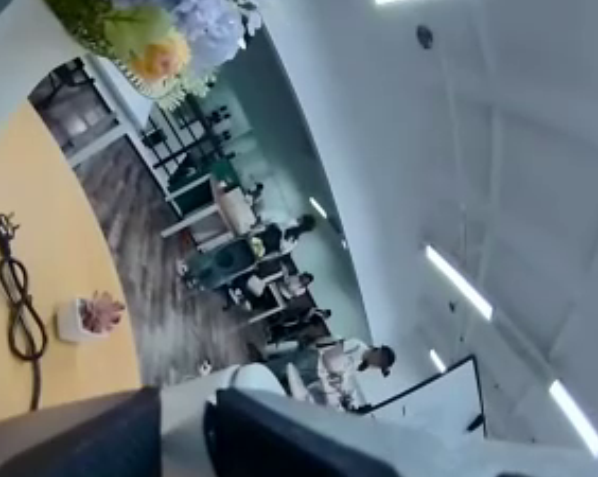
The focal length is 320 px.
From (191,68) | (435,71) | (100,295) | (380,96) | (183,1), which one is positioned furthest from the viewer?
(380,96)

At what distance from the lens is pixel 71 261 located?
15.89 inches

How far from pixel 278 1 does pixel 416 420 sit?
12.143 ft

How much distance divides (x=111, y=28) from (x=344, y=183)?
13.857ft

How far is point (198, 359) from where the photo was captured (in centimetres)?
252.4

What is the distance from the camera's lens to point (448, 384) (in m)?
1.54

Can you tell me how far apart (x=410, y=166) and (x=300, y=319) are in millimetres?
2700

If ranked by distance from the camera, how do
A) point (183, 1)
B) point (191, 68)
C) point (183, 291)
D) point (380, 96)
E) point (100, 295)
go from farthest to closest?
point (380, 96) → point (183, 291) → point (100, 295) → point (191, 68) → point (183, 1)

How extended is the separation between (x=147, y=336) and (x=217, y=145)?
105.68 inches

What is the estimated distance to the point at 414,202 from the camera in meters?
4.74

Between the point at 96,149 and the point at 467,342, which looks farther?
the point at 467,342

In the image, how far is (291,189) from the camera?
15.279 feet

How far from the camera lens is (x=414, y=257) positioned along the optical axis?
517.0 cm

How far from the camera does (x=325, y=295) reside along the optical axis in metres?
5.22

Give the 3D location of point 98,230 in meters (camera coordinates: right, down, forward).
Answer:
(-0.386, -0.016, 0.538)

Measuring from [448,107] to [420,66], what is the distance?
1.728 feet

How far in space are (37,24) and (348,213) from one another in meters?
4.46

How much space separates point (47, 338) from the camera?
0.27 metres

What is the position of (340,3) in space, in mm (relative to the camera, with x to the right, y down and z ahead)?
(589, -2493, 3087)

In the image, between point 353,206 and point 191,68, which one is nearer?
point 191,68

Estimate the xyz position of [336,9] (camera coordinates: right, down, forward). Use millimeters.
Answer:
(536, -2433, 3116)

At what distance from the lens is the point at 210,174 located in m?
3.65

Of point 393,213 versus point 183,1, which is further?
point 393,213
